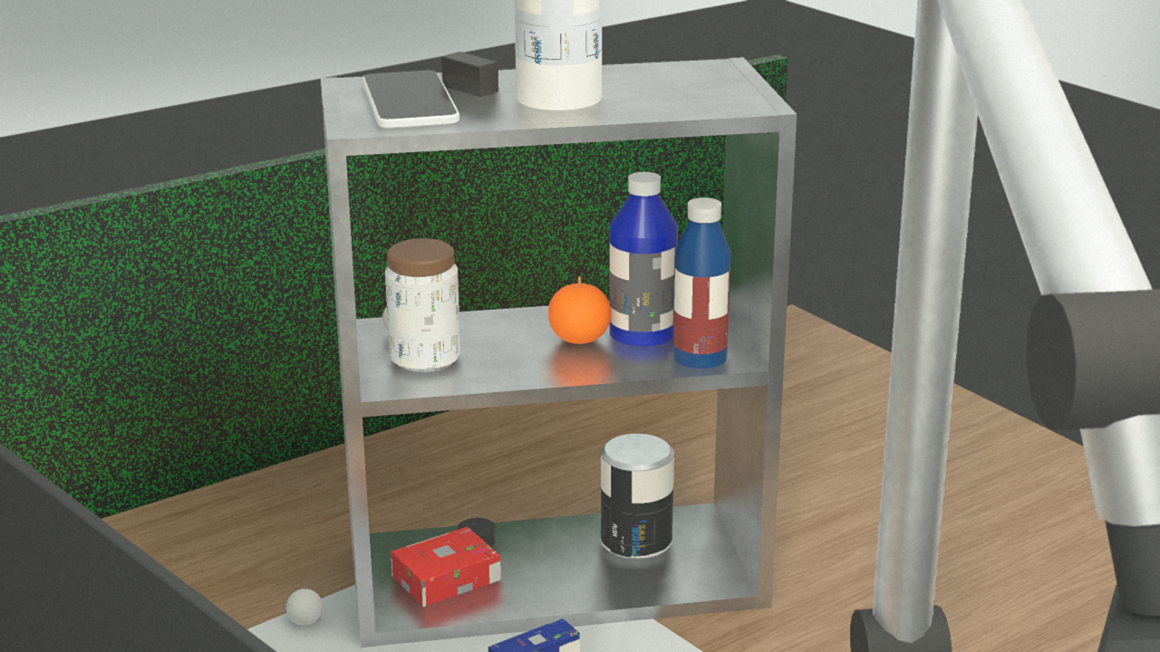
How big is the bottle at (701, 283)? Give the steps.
True size ≈ 16.0 cm
Edge pixels: (700, 368), (704, 198)
Size in pixels = sqrt((704 - 700)^2 + (368 - 198)^2) = 170 px
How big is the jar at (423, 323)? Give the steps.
True size ≈ 12.1 cm
Edge pixels: (419, 239), (426, 371)
Size in pixels = sqrt((426 - 419)^2 + (371 - 239)^2) = 132 px
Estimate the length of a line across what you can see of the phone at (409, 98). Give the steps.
True size ≈ 7.0 cm
Edge pixels: (369, 101), (450, 96)
Size in pixels = sqrt((450 - 369)^2 + (101 - 96)^2) = 81 px
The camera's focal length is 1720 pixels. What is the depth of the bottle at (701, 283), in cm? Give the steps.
Depth = focal length * true size / size in pixels = 1720 * 16.0 / 170 = 161.9 cm
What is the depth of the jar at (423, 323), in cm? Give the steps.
Depth = focal length * true size / size in pixels = 1720 * 12.1 / 132 = 157.7 cm
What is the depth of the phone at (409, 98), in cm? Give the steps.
Depth = focal length * true size / size in pixels = 1720 * 7.0 / 81 = 148.6 cm
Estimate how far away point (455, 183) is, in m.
2.035
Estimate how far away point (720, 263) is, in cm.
155.3
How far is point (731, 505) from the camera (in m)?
1.770
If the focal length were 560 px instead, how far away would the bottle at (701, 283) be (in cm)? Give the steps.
Depth = focal length * true size / size in pixels = 560 * 16.0 / 170 = 52.7 cm
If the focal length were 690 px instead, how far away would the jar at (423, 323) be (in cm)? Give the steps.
Depth = focal length * true size / size in pixels = 690 * 12.1 / 132 = 63.2 cm
